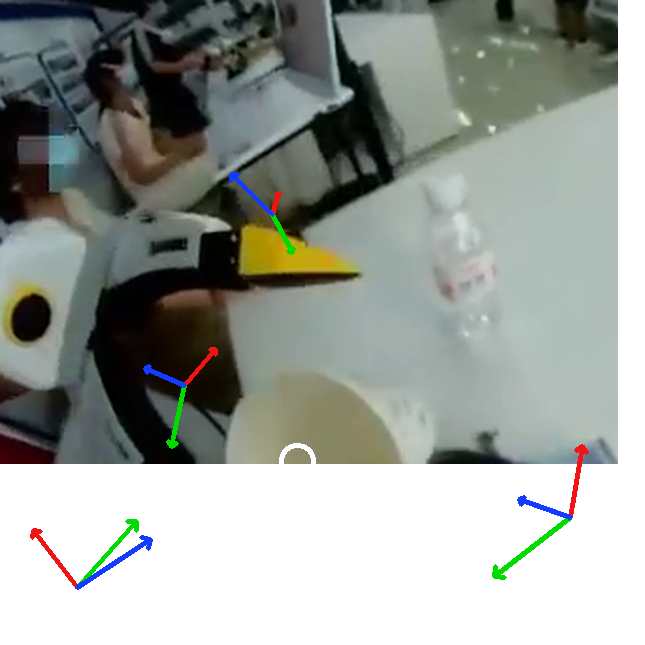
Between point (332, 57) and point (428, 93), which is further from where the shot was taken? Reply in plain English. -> Checking point (428, 93) against point (332, 57), the farther from the camera turns out to be point (428, 93).
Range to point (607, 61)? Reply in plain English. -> Point (607, 61) lies at roughly 2.38 m from the camera.
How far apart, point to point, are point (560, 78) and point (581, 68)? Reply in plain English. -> Taking depth into account, point (560, 78) and point (581, 68) are 0.29 m apart.
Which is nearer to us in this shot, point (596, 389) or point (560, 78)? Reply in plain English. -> Weighing point (596, 389) against point (560, 78) for camera distance, the nearer is point (596, 389).
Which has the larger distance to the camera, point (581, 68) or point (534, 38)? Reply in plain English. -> When point (581, 68) and point (534, 38) are compared by camera distance, the farther is point (534, 38).
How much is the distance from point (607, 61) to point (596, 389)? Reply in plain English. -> The distance from point (607, 61) to point (596, 389) is 3.36 m.
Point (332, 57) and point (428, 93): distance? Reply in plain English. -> Taking depth into account, point (332, 57) and point (428, 93) are 1.58 m apart.
